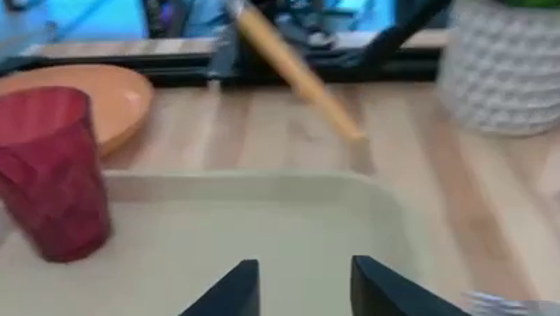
the surface at (158, 201) camera range: 40.7 cm.
the surface at (552, 99) / the surface at (295, 254) distance: 30.8 cm.
the surface at (158, 201) ↔ the surface at (226, 226) distance: 7.4 cm.
